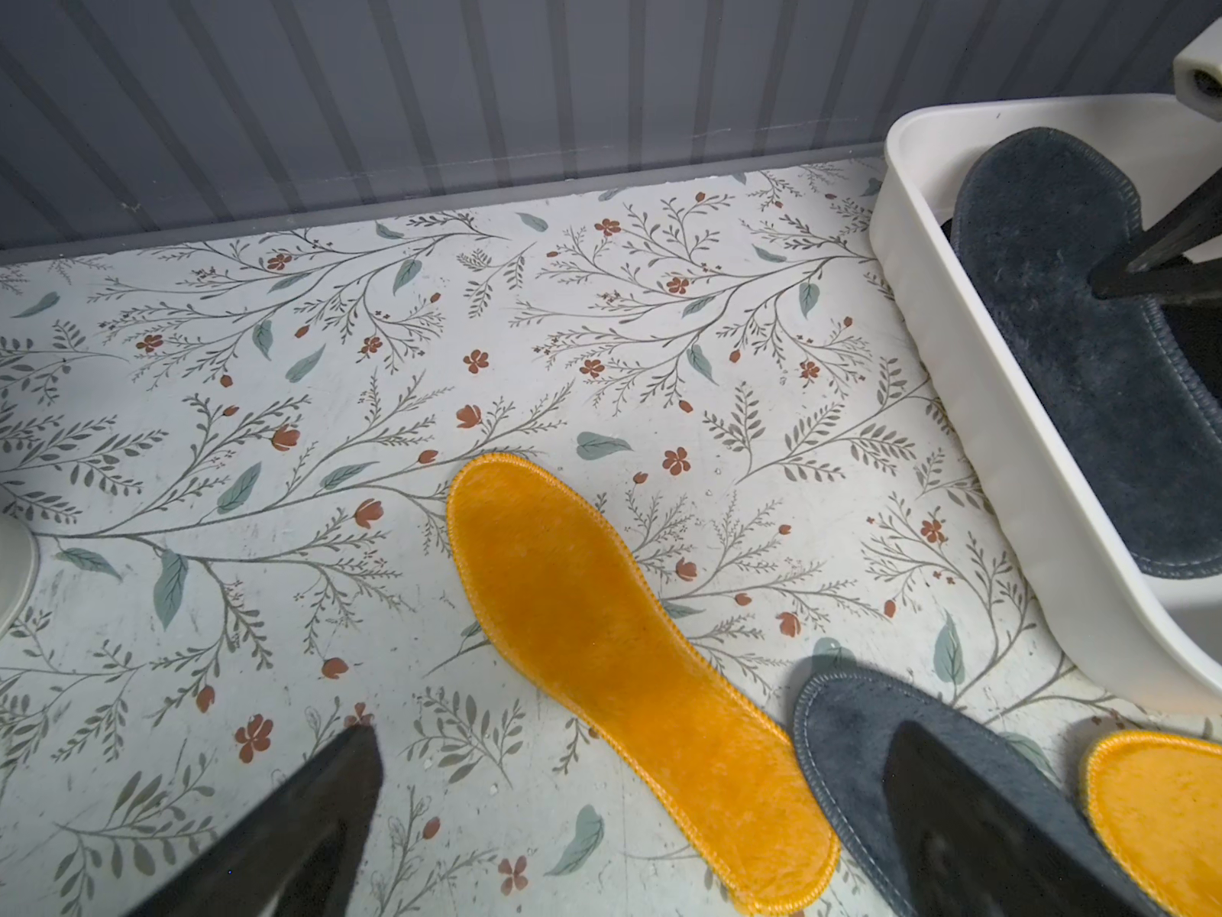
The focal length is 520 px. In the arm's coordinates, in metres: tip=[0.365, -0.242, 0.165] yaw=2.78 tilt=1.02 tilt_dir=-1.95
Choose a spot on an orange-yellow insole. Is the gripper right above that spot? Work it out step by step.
Orange-yellow insole: at (566, 606)
Going straight down, the gripper lands at: (625, 776)
Gap right in the image ≈ -0.029 m
Gap up in the image ≈ 0.067 m
Image right, in the arm's axes = (cos(yaw), sin(yaw)) = (cos(2.78), sin(2.78)) = (-0.935, 0.354)
Image up, in the arm's axes = (-sin(yaw), cos(yaw)) = (-0.354, -0.935)
Move = gap right · image right + gap up · image up = -0.029 · (-0.935, 0.354) + 0.067 · (-0.354, -0.935) = (0.003, -0.073) m
Goal = tip + move = (0.365, -0.242) + (0.003, -0.073) = (0.368, -0.315) m
Length of the move = √(0.003² + (-0.073)²) = 0.073 m
Lined up (within 0.02 m)? 0.073 ≥ 0.02, so no
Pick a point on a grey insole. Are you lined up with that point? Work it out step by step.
Grey insole: at (1045, 202)
Going straight down, the gripper lands at: (625, 776)
Gap right in the image ≈ 0.238 m
Gap up in the image ≈ 0.259 m
Image right, in the arm's axes = (cos(yaw), sin(yaw)) = (cos(2.78), sin(2.78)) = (-0.935, 0.354)
Image up, in the arm's axes = (-sin(yaw), cos(yaw)) = (-0.354, -0.935)
Move = gap right · image right + gap up · image up = 0.238 · (-0.935, 0.354) + 0.259 · (-0.354, -0.935) = (-0.314, -0.158) m
Goal = tip + move = (0.365, -0.242) + (-0.314, -0.158) = (0.051, -0.400) m
Length of the move = √((-0.314)² + (-0.158)²) = 0.352 m
Lined up (within 0.02 m)? 0.352 ≥ 0.02, so no
